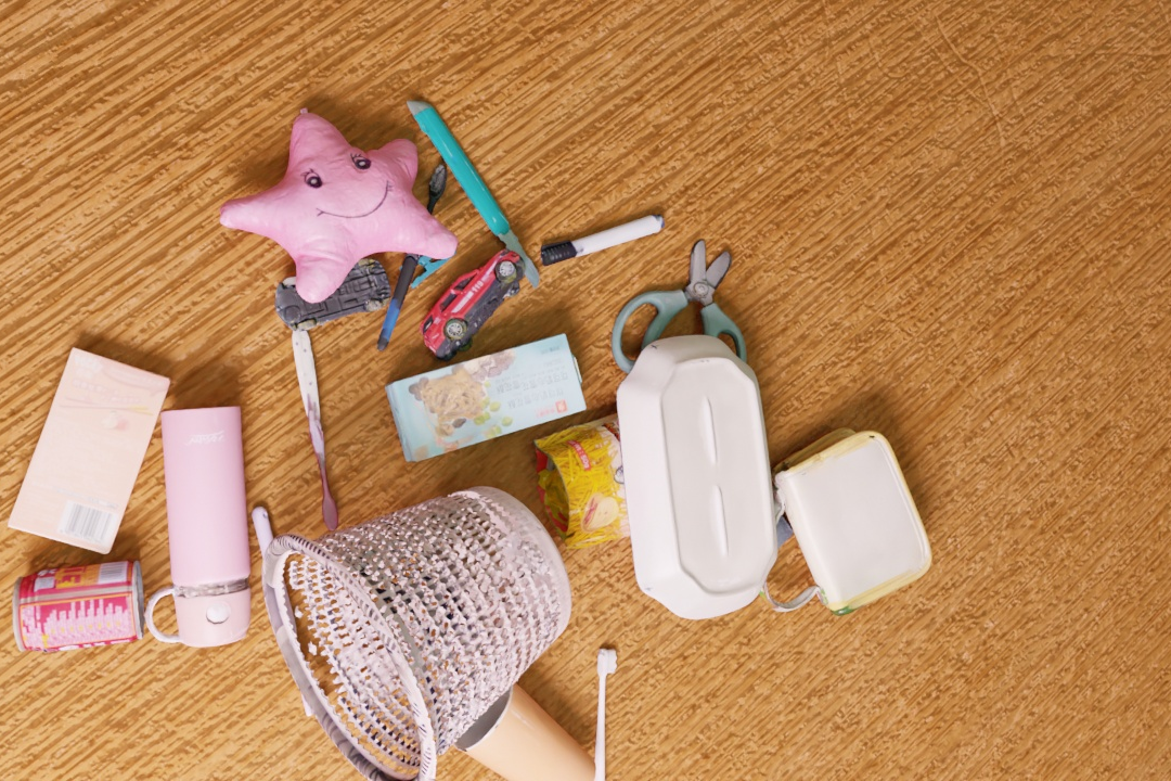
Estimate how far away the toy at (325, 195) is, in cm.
86.7
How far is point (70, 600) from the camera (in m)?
0.781
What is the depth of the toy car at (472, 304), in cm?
91.1
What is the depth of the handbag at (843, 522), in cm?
99.7
